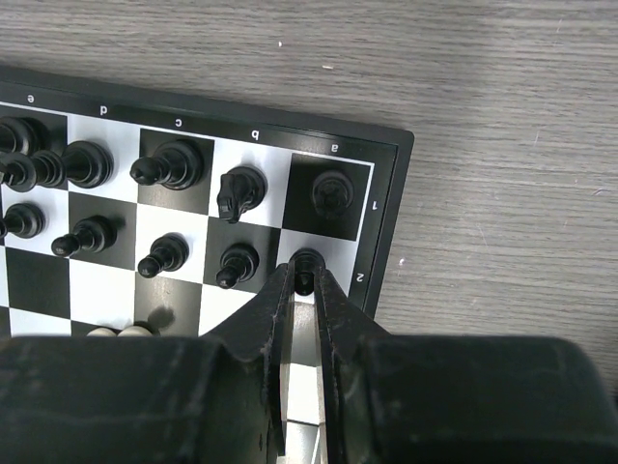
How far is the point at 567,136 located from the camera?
0.502 feet

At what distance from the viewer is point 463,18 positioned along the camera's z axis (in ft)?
0.48

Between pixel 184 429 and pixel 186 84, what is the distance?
15.7cm

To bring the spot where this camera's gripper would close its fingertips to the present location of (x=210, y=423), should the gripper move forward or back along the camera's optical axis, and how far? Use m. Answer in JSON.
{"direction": "back", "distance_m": 0.107}

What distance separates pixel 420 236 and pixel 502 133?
54 mm

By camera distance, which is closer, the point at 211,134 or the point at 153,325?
the point at 211,134

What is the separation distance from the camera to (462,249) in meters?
0.17

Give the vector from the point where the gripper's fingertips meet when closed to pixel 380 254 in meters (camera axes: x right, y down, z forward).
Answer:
(0.032, -0.008, 0.008)

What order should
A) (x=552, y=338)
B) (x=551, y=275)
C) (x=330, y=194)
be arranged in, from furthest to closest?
(x=551, y=275) > (x=330, y=194) > (x=552, y=338)

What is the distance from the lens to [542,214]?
0.16 meters

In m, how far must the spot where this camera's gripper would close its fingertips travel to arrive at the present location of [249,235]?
0.03

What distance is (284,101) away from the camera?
0.524ft

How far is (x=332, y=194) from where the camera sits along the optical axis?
14.7cm

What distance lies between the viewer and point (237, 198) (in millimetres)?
129

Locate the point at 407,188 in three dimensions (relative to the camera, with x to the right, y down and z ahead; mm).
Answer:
(42, -19, 164)

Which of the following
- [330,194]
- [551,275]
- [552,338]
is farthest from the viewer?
[551,275]

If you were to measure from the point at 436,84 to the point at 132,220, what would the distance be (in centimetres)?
14.0

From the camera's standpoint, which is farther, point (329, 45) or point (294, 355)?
point (294, 355)

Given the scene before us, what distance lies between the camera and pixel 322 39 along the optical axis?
0.15 meters

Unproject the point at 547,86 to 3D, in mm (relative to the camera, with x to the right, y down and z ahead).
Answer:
(95, -58, 149)

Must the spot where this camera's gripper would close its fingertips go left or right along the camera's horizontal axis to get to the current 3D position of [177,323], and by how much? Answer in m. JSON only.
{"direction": "left", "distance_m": 0.059}

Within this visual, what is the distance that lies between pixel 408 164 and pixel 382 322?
0.247 feet

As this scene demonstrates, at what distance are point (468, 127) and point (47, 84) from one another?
0.567 ft

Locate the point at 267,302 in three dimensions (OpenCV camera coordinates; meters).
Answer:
(-0.012, 0.019, 0.104)

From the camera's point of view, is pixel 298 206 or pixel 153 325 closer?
pixel 298 206

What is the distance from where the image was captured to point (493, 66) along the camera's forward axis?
14.9 centimetres

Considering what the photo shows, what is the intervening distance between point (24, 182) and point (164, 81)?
0.230ft
